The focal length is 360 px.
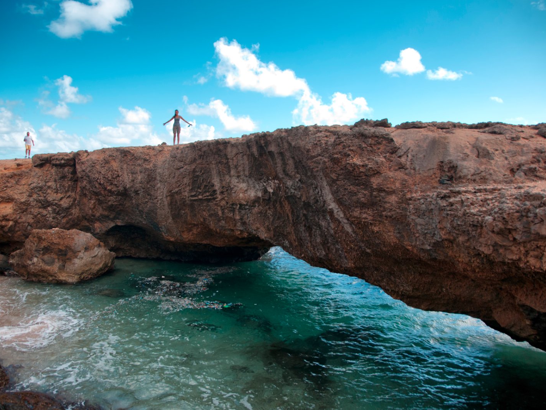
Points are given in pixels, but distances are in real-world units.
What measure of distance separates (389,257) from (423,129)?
7.98 ft

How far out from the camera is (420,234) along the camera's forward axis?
576 cm

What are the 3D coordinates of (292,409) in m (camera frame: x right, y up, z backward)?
(0.29, -3.07, -5.41)

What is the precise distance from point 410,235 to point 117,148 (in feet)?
30.2

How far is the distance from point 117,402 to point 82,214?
8536mm

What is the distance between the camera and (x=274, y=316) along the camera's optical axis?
8.88m

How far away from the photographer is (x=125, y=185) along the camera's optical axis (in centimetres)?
1099

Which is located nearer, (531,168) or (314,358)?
(531,168)

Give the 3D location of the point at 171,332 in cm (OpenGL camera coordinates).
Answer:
(-219, -273, -770)

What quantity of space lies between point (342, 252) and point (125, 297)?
6.04 m

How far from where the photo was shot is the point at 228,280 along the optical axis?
11675mm

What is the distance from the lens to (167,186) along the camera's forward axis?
10325 millimetres

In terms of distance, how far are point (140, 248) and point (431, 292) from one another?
10.7 meters

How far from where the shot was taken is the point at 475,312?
628cm

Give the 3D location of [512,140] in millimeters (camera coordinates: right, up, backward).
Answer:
(3826, 1025, -5772)

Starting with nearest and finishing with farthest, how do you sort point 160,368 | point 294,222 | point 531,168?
point 531,168 < point 160,368 < point 294,222

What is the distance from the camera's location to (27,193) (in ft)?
38.8

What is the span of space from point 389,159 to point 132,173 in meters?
7.84

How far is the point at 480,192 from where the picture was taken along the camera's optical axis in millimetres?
5096

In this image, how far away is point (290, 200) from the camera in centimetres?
814

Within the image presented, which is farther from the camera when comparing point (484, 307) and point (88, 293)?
point (88, 293)

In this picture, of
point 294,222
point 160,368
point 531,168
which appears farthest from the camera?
point 294,222
